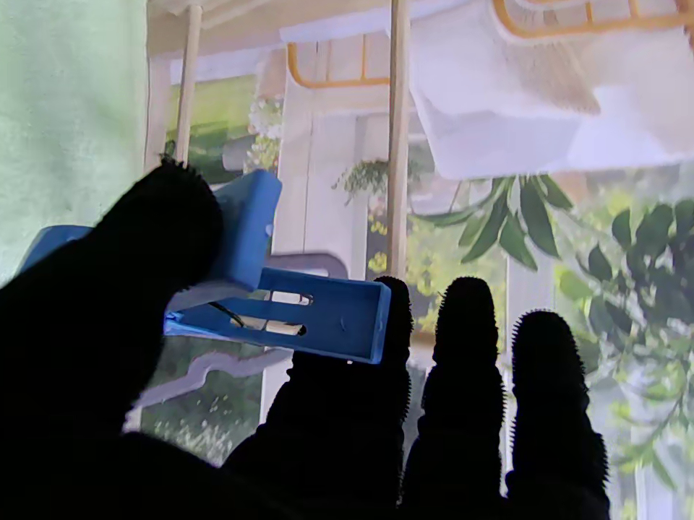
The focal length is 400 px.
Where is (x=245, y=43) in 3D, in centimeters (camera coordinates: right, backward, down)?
(-15.3, -58.0, -32.4)

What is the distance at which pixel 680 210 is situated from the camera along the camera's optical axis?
437mm

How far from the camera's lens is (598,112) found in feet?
1.514

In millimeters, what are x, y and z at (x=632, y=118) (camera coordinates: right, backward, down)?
(307, -452, -153)

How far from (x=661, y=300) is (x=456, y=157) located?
10.58 inches

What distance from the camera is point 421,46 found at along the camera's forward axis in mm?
521

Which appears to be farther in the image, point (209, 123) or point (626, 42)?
point (209, 123)

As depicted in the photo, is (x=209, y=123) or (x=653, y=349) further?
(x=209, y=123)

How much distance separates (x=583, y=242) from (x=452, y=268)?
14.4 cm

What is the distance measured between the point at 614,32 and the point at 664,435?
44.6cm

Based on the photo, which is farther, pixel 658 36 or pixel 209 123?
pixel 209 123

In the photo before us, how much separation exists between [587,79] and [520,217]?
0.168 meters

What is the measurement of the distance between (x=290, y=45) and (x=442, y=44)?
215mm

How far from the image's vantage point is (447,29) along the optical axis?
20.05 inches

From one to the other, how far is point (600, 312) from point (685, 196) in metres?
0.145

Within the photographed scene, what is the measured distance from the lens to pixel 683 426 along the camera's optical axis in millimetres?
441

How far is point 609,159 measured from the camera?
0.460 metres

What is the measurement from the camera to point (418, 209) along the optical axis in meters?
0.510

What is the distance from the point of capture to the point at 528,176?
486 millimetres

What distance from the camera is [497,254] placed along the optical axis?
489 mm

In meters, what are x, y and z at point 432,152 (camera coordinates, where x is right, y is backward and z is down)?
(0.107, -0.511, -0.136)
